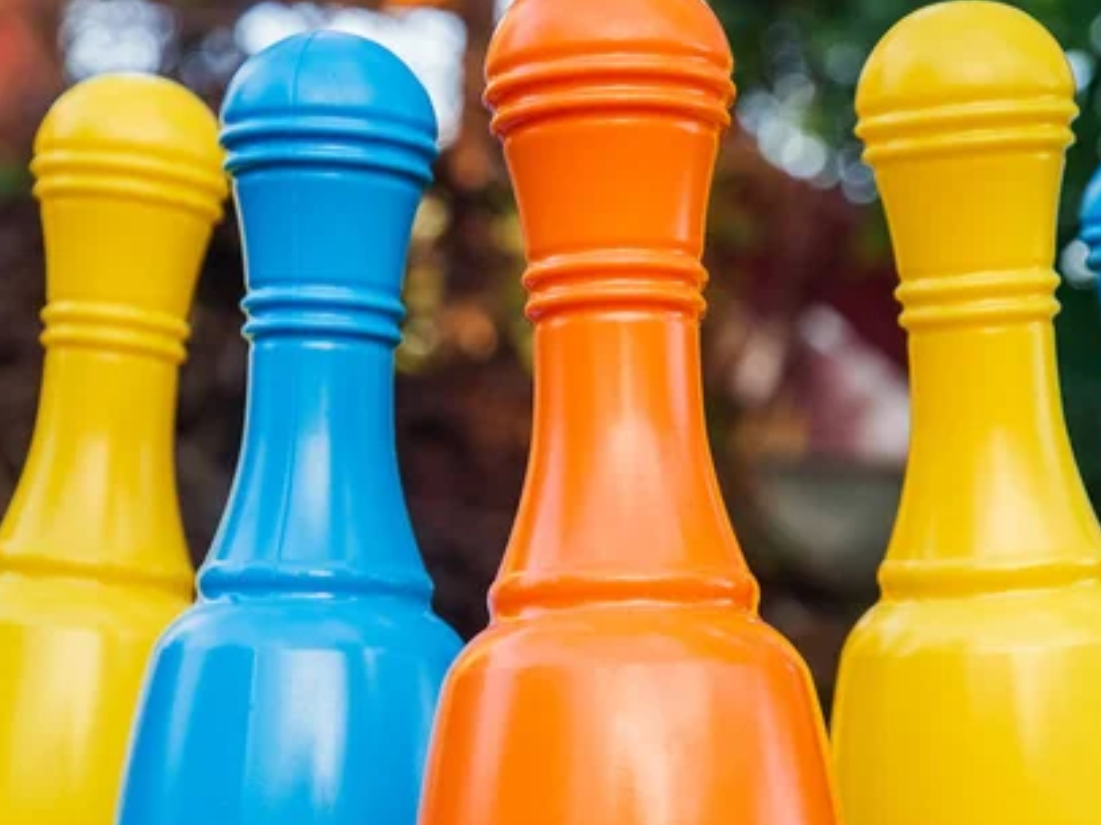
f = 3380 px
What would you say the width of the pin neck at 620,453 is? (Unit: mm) 31 millimetres
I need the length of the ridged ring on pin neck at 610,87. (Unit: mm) 43 millimetres
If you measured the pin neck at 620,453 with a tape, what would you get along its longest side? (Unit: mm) 60 millimetres
